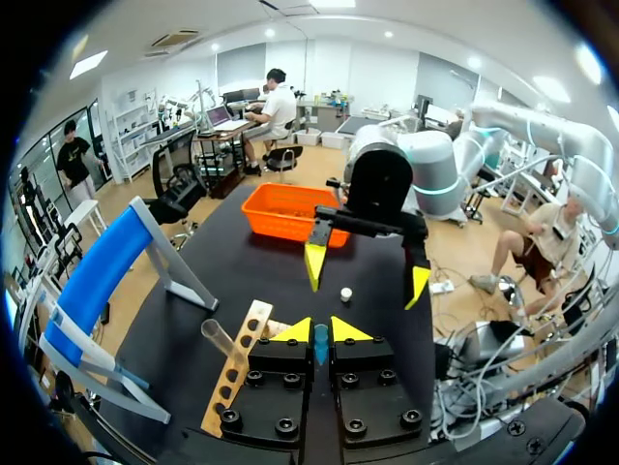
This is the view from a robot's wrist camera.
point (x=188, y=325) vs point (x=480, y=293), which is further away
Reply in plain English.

Looks like point (x=480, y=293).

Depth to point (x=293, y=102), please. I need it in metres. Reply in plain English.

Its depth is about 2.0 m.

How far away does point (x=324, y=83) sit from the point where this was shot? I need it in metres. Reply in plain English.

Point (x=324, y=83) sits about 3.8 m away.

